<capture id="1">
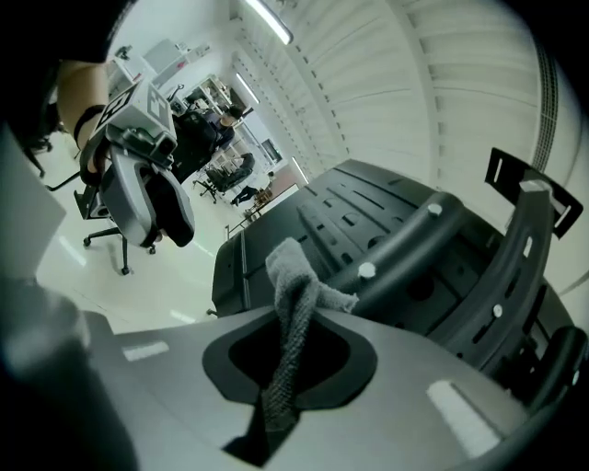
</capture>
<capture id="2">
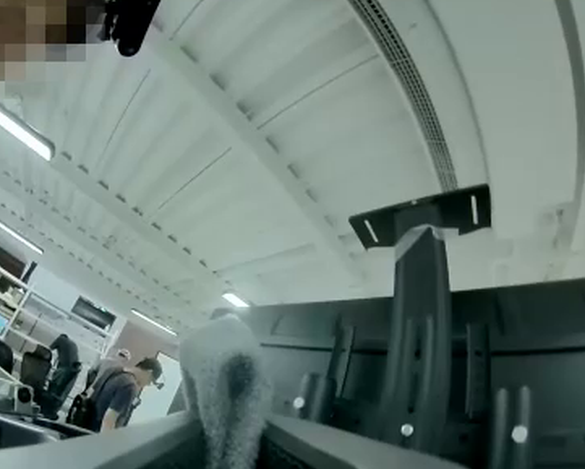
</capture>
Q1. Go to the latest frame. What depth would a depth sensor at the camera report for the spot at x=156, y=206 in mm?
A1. Close to 2330 mm.

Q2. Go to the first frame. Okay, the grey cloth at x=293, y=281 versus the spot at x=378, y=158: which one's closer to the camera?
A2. the grey cloth at x=293, y=281

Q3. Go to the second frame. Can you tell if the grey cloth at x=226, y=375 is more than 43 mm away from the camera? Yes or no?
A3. yes

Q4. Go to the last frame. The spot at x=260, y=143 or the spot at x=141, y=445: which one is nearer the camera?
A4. The spot at x=141, y=445 is the nearer one.

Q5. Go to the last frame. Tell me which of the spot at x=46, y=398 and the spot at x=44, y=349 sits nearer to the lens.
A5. Closer: the spot at x=46, y=398

